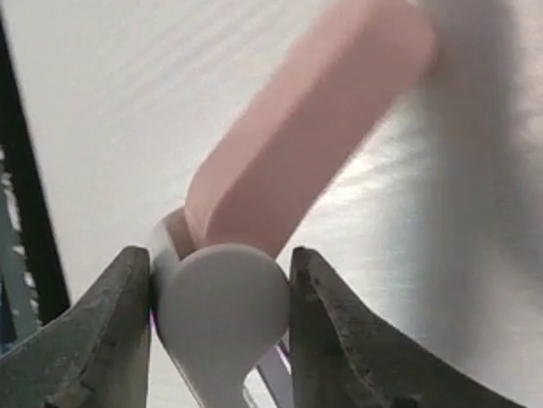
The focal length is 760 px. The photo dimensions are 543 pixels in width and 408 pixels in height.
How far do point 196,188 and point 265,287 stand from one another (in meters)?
0.023

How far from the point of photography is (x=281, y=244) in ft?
0.468

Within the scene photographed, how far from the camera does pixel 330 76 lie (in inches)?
5.28

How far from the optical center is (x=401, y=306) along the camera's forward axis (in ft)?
0.562

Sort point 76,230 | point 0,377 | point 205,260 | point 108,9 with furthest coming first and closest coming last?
point 76,230
point 108,9
point 205,260
point 0,377

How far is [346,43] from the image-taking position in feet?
0.437

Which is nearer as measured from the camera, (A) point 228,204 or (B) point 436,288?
(A) point 228,204

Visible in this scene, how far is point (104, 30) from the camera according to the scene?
25.5 centimetres

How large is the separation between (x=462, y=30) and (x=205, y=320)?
7.2cm

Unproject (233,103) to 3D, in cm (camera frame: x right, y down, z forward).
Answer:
(-1.1, -2.7, 20.5)

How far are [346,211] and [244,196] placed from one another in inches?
1.85

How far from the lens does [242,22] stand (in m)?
0.195

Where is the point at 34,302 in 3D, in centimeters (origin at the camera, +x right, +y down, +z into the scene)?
(-11.4, 4.7, 35.8)

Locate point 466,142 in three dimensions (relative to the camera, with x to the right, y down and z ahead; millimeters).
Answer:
(37, -12, 148)

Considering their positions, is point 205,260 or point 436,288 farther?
point 436,288

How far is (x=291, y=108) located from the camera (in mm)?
134

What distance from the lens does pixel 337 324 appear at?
0.103 metres

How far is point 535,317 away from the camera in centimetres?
14.4

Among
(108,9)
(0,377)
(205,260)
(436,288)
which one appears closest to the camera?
(0,377)

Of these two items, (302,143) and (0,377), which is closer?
(0,377)

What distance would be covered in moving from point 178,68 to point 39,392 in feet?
0.512

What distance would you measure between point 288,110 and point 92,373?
6.4cm

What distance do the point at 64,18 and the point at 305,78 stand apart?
173 mm
